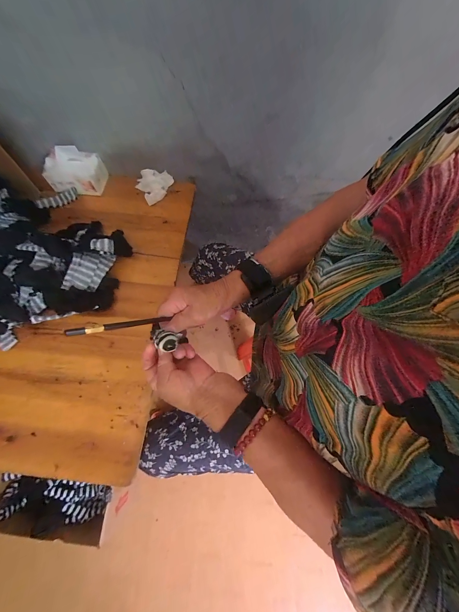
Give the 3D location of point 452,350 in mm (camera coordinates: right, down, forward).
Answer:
(122, 24, 127)

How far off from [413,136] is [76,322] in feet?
2.093

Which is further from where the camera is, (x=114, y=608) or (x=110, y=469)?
(x=114, y=608)

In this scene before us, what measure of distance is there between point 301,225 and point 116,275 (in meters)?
0.445

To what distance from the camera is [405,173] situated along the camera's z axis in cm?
20.5

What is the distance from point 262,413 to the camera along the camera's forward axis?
279mm

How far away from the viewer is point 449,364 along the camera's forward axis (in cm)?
12.7

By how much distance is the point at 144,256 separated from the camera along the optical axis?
1.950 ft

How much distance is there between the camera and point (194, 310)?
32.1 cm

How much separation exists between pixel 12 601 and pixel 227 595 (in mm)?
593

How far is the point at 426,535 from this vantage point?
0.138 meters

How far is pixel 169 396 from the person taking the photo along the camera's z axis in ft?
0.974

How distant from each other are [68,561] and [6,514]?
0.789 ft

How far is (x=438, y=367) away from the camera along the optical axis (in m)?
0.131

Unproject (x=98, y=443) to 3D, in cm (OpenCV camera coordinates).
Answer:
(-24.7, 26.0, 43.8)

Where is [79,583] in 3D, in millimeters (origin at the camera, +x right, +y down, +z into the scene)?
(-431, 797, 669)

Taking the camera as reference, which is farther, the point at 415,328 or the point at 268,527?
the point at 268,527

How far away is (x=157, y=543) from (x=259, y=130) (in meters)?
1.206

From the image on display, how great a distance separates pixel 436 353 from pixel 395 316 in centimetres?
3.7

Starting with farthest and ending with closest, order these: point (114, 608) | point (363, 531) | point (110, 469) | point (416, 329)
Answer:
point (114, 608)
point (110, 469)
point (363, 531)
point (416, 329)

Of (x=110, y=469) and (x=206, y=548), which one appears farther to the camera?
(x=206, y=548)

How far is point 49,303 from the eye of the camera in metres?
0.520

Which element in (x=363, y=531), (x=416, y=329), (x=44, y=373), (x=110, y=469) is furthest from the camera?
(x=44, y=373)
